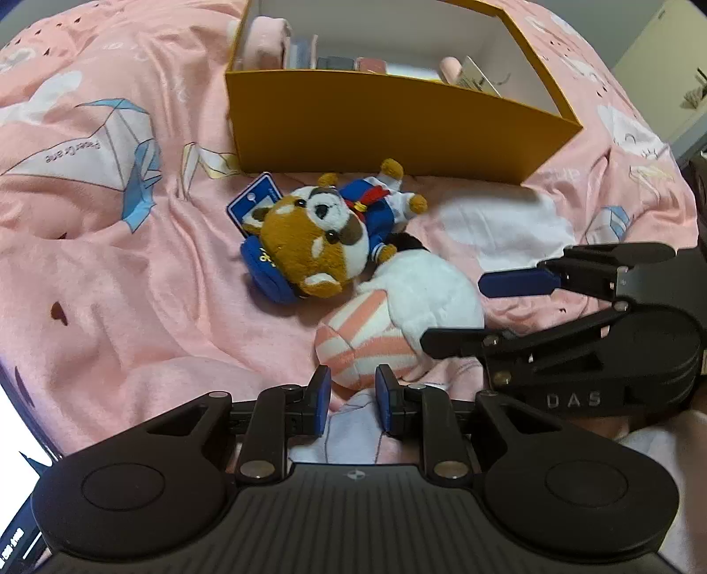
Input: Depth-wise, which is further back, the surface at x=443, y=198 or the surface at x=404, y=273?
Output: the surface at x=443, y=198
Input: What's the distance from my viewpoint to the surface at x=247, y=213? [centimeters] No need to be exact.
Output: 20 centimeters
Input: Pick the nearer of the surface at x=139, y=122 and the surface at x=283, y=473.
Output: the surface at x=283, y=473
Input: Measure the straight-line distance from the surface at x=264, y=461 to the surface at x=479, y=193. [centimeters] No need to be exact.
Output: 30 centimeters
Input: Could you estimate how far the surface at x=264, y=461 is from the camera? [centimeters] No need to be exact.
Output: 6 centimeters
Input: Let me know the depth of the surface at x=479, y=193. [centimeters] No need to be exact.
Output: 29 centimeters
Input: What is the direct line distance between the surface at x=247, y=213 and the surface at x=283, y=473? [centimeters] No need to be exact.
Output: 18 centimeters
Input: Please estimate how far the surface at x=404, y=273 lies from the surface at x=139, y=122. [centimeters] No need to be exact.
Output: 22 centimeters
